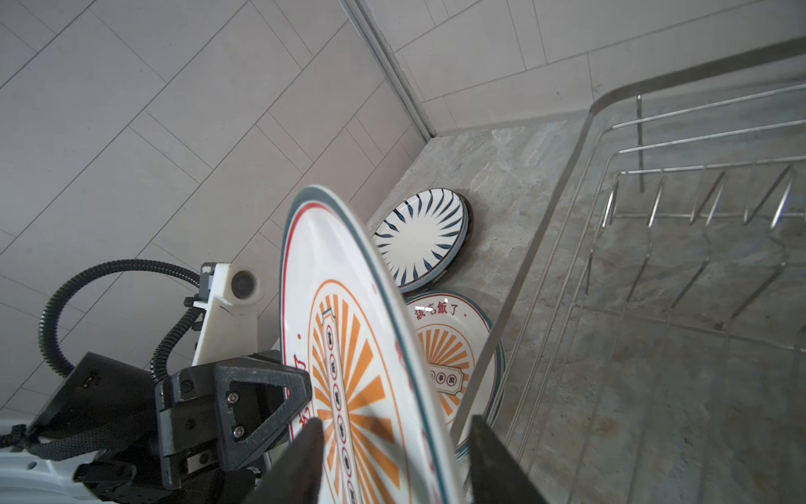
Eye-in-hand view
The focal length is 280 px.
<question>For alignment with the plate @ (348, 331), what lateral step should the arm take?</question>
<answer>1.4 centimeters to the left.</answer>
<question>The plate @ (348, 331): how far in front of the fingers, along the direction the hand points?</question>
<answer>~3.0 centimeters.</answer>
<question>Compute the distance from the fingertips to the dish rack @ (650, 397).</question>
<answer>~25.7 centimeters.</answer>
